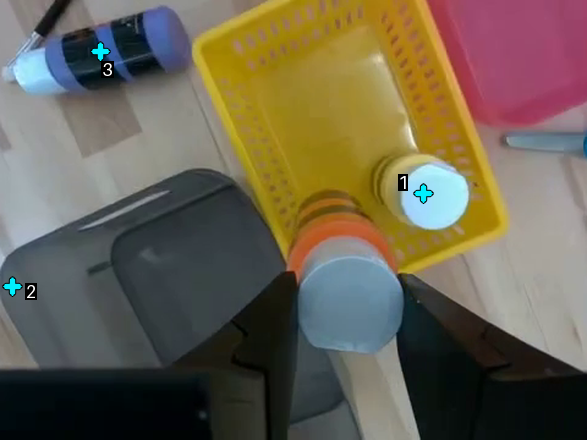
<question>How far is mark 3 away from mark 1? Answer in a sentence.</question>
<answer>Mark 1 lies at a distance from mark 3 of about 199 mm.</answer>
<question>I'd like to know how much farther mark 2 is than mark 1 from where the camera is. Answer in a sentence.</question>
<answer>Mark 2 is farther from the camera than mark 1 by 140 mm.</answer>
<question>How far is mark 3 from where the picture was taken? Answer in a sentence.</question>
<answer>The camera sees mark 3 at a depth of 231 mm.</answer>
